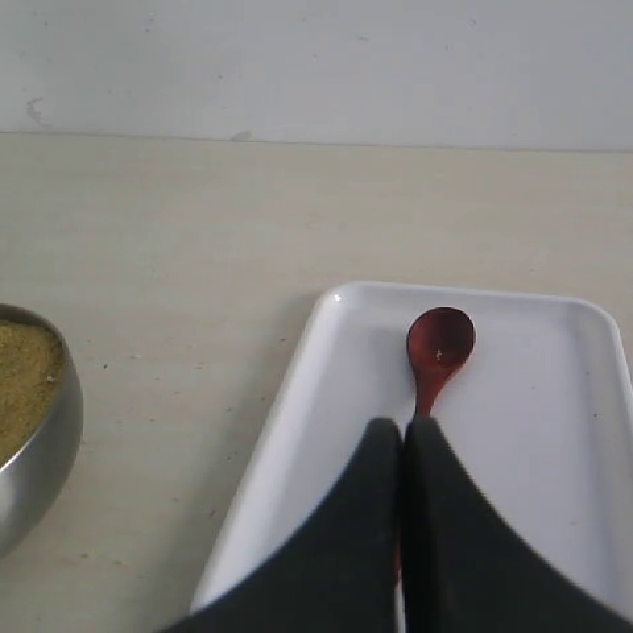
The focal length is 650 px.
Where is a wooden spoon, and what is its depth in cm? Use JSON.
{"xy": [439, 346], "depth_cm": 38.9}
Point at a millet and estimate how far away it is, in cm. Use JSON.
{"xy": [17, 383], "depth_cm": 29.7}
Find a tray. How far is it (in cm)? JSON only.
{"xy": [571, 437], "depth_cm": 34.9}
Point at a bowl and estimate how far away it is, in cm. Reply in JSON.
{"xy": [44, 455], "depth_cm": 26.1}
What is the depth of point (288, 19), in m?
0.598
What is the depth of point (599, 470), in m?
0.332
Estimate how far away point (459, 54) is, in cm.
60.5
